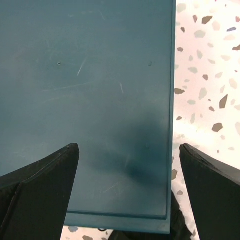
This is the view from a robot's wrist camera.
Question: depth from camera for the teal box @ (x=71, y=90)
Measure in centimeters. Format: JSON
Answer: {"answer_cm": 20.1}

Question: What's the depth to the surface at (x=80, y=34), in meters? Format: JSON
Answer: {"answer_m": 0.201}

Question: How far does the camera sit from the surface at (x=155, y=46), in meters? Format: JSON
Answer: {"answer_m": 0.189}

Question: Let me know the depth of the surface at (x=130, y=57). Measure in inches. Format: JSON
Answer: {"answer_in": 7.6}

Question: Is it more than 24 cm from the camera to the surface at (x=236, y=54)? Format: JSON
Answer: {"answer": true}

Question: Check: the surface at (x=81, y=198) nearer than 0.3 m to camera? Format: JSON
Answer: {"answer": true}

